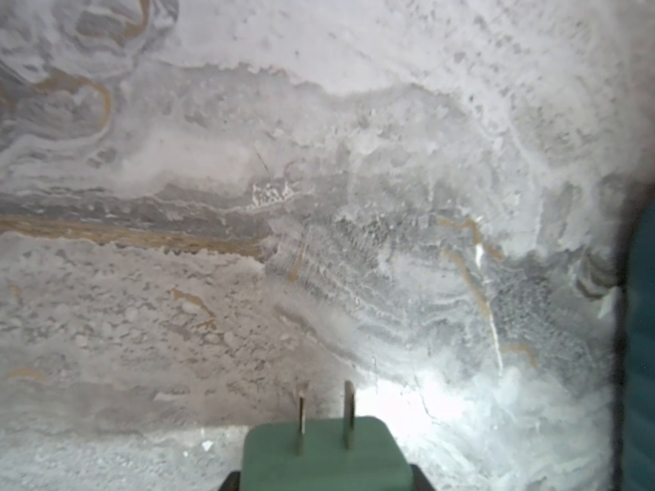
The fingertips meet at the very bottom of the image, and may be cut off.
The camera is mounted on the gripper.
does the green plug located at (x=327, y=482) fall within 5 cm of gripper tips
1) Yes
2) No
1
